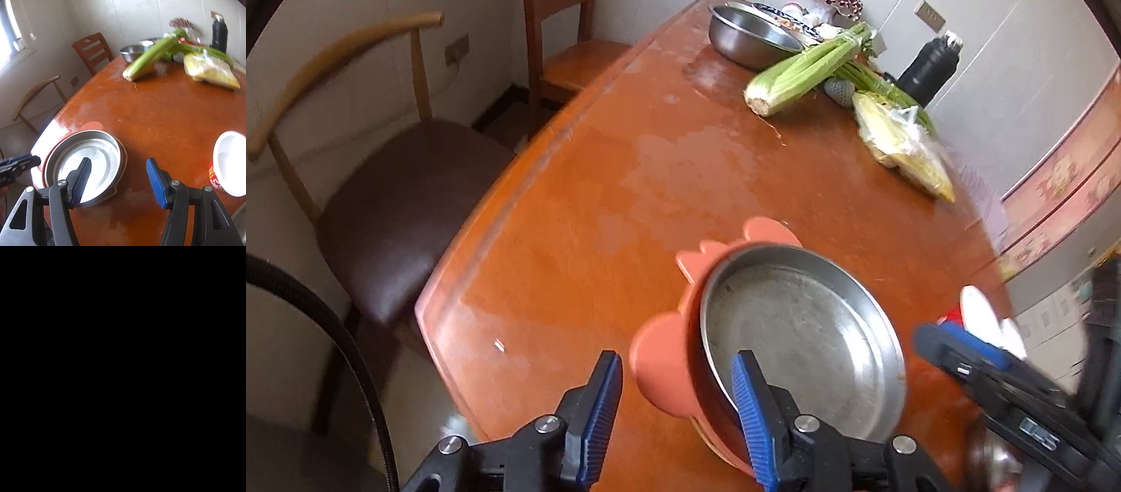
**Work out how far the steel pan seen at (94, 157) is from the spot at pixel (33, 99).
(A) 182.1 centimeters
(B) 21.4 centimeters
(C) 89.2 centimeters
(D) 43.7 centimeters**
(C) 89.2 centimeters

**Distance from the spot at pixel (112, 41) to the spot at pixel (106, 53)?
(A) 37.0 centimeters
(B) 10.6 centimeters
(C) 16.1 centimeters
(D) 24.4 centimeters**
(C) 16.1 centimeters

**For this image, determine the depth of the steel pan seen at (94, 157).
(A) 35.1 centimeters
(B) 9.1 centimeters
(C) 4.7 centimeters
(D) 17.9 centimeters**
(D) 17.9 centimeters

